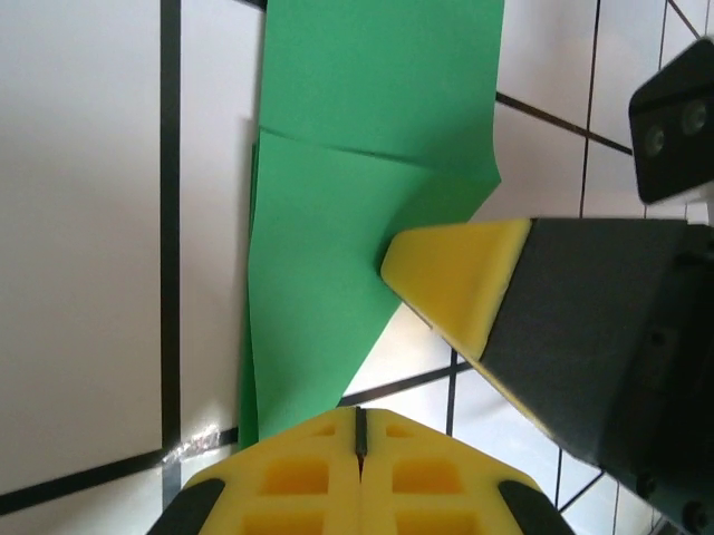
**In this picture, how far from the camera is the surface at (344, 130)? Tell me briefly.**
Roughly 0.117m.

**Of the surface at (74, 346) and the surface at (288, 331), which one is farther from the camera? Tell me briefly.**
Probably the surface at (288, 331).

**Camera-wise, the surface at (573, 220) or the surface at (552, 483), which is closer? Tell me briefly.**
The surface at (573, 220) is closest.

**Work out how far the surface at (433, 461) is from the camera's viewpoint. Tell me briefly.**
That's 0.071m.

